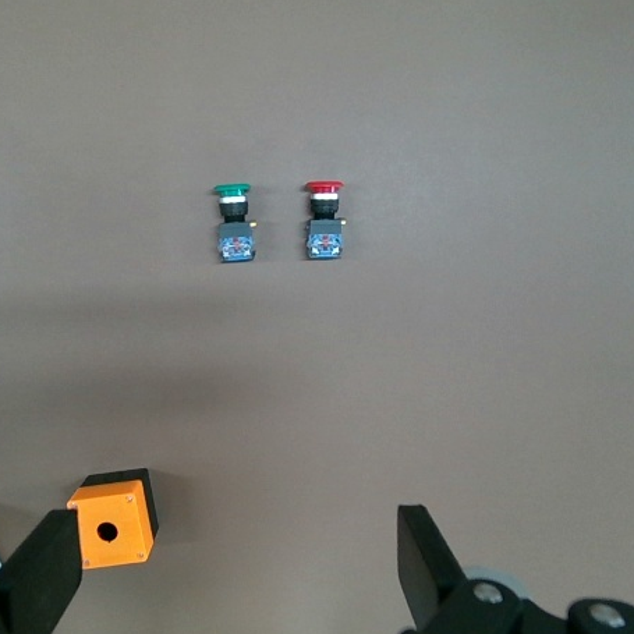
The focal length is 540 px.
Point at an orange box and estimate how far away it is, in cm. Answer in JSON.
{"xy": [112, 505], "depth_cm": 56.5}
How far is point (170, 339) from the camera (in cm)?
59.6
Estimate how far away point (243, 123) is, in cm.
55.7
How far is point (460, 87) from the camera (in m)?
0.551
